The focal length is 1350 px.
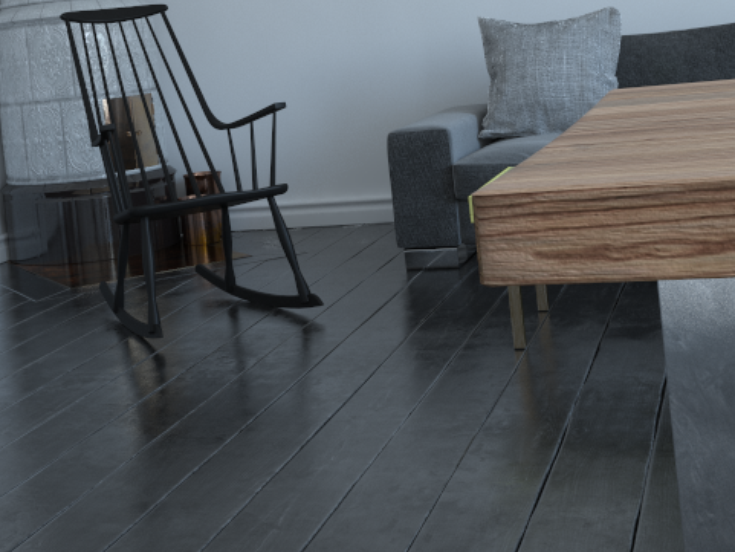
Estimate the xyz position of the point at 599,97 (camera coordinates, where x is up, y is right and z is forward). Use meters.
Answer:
(0.64, 0.83, 4.85)

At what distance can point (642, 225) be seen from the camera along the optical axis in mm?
881

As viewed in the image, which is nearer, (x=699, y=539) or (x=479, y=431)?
(x=699, y=539)

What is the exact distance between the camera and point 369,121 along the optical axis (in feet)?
19.1

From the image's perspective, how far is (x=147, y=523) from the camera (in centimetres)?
247

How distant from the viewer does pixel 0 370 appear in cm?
376

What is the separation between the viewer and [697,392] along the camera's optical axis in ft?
3.79

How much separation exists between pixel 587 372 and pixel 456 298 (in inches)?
38.8

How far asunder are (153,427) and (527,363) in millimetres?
911

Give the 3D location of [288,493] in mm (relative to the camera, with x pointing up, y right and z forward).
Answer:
(-394, -150, 2573)

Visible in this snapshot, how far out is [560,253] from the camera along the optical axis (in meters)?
0.90

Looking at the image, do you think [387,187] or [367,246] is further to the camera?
[387,187]

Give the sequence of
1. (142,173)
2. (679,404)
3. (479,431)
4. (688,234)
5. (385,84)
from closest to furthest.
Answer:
(688,234) < (679,404) < (479,431) < (142,173) < (385,84)

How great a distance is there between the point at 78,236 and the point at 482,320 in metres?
2.27

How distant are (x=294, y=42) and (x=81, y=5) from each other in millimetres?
962

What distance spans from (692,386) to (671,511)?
124 centimetres

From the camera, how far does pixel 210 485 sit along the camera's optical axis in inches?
104

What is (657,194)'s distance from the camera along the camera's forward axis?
0.88m

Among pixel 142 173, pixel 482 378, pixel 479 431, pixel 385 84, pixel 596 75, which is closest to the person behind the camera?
pixel 479 431

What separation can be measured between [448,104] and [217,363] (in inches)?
94.9

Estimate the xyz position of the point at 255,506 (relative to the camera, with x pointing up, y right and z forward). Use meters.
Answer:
(-0.41, -0.20, 2.52)

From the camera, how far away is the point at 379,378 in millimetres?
3321

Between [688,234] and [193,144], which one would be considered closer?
[688,234]
